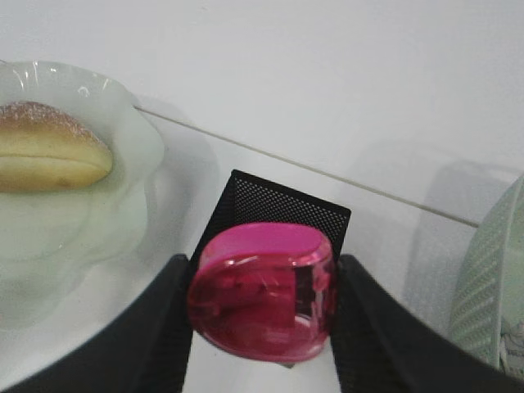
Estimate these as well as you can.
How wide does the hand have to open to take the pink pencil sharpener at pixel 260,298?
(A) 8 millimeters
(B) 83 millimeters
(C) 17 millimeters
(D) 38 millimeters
(D)
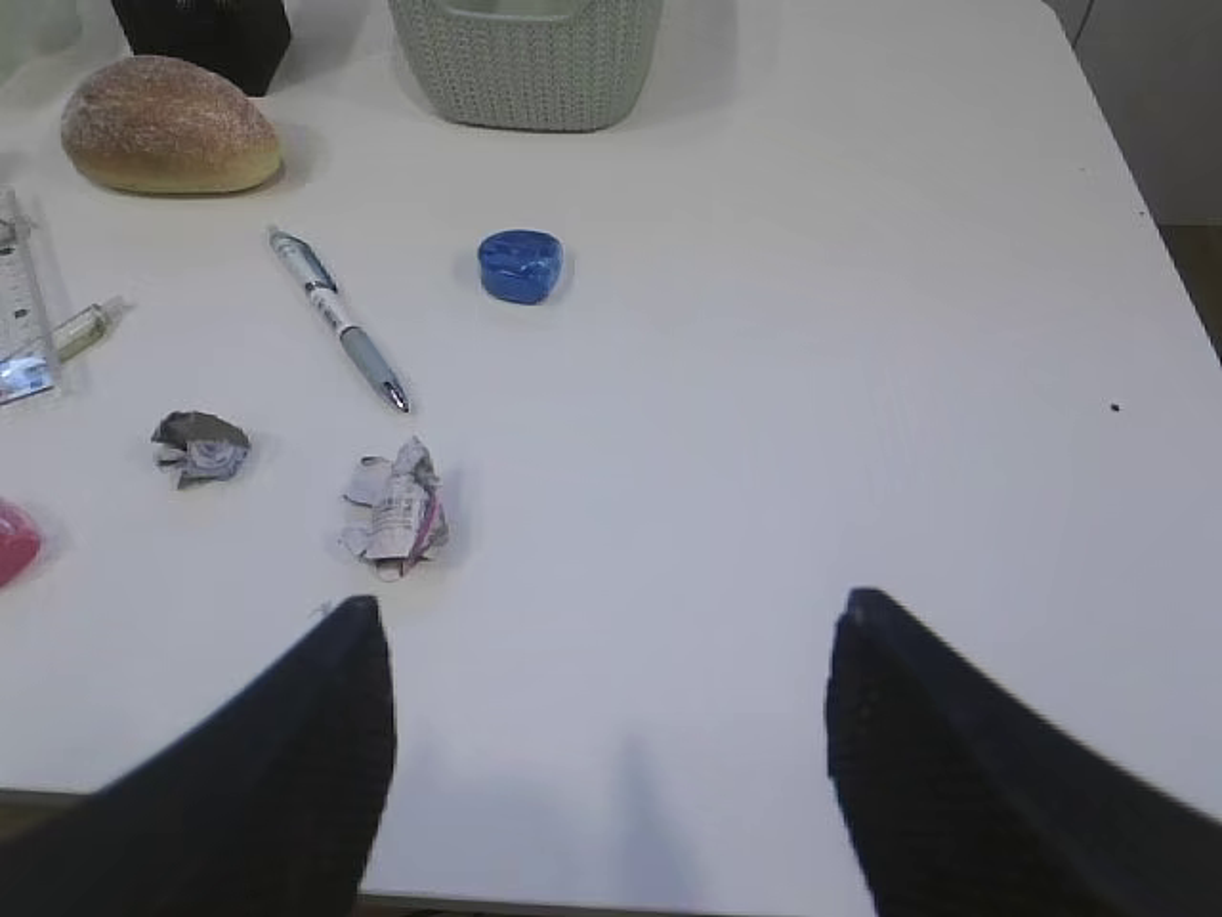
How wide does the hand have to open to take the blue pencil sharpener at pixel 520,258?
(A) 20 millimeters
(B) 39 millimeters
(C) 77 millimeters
(B)
